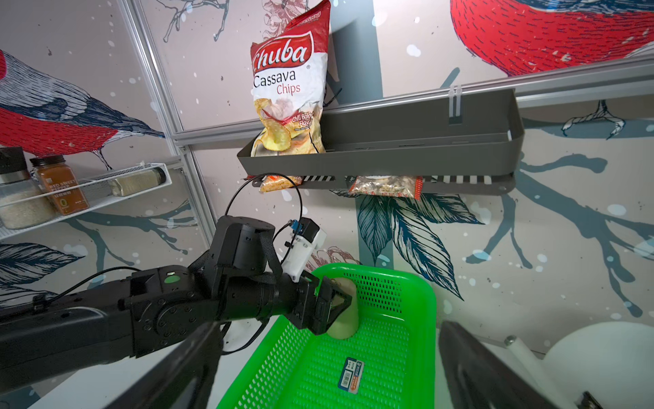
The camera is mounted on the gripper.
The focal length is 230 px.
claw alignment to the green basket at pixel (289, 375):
Left 7 centimetres / down 35 centimetres
